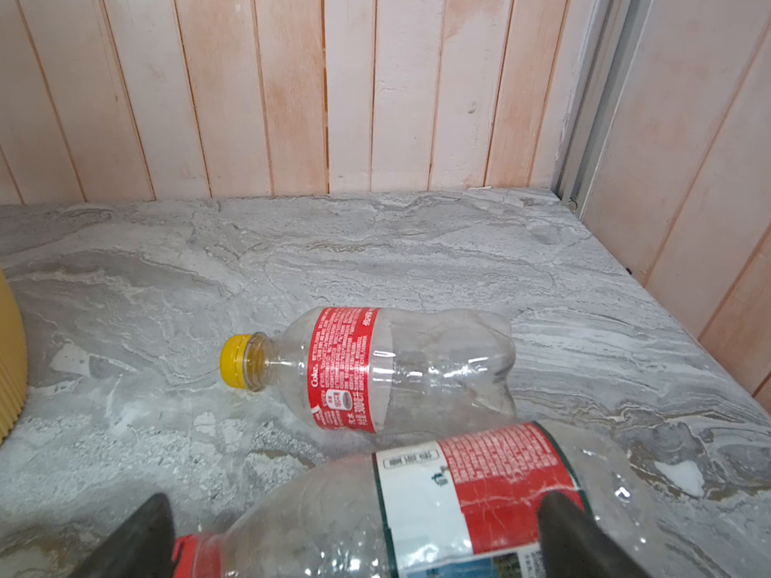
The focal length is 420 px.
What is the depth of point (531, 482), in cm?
14.0
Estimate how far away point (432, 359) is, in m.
0.21
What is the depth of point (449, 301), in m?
0.33
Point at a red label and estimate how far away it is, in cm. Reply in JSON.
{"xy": [340, 351], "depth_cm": 21.5}
